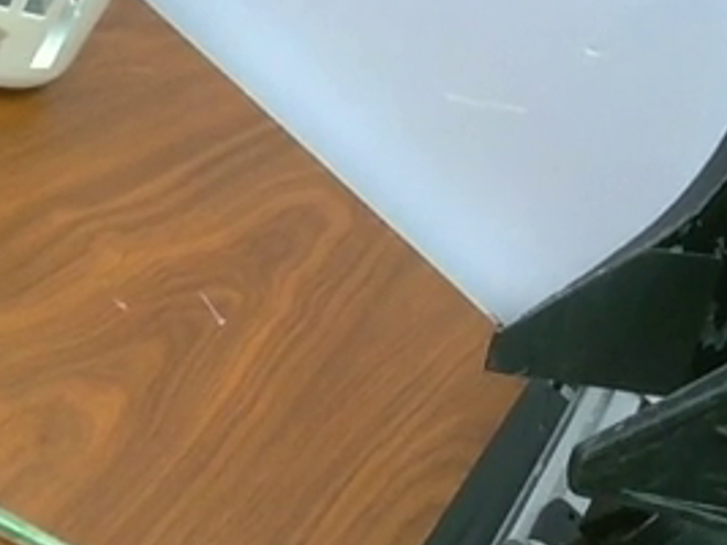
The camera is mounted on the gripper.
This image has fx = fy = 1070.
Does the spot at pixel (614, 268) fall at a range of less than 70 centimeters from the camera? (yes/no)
yes
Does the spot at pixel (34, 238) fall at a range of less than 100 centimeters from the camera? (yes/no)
yes
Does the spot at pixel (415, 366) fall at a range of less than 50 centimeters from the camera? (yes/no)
no
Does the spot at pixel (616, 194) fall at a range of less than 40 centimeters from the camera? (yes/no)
no
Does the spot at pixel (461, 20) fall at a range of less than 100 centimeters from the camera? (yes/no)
yes
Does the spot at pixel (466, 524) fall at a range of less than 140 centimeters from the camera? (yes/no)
yes
